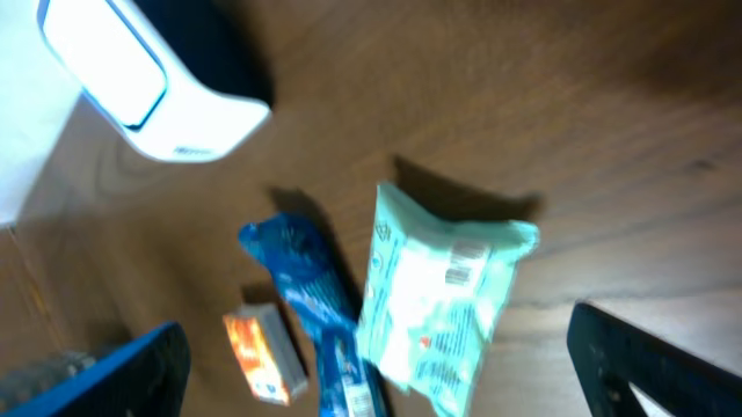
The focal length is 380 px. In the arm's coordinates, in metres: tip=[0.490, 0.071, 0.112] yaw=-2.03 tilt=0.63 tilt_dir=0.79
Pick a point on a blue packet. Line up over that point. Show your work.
Blue packet: pixel (282, 241)
Where the gripper would land: (489, 243)
Offset right in the picture ≈ -0.130 m
Offset up in the picture ≈ -0.023 m
Picture right, in the arm's axes = (cos(yaw), sin(yaw)) = (cos(-2.03), sin(-2.03)) = (-0.443, -0.896)
Picture up, in the arm's axes = (-sin(yaw), cos(yaw)) = (0.896, -0.443)
Move = offset right × picture right + offset up × picture up = -0.130 × (-0.443, -0.896) + (-0.023) × (0.896, -0.443) = (0.037, 0.127) m
Goal = tip + move = (0.490, 0.071) + (0.037, 0.127) = (0.527, 0.198) m
Distance to move = √(0.037² + 0.127²) = 0.132 m
Lined up before moving (within 0.02 m)? 0.132 ≥ 0.02, so no
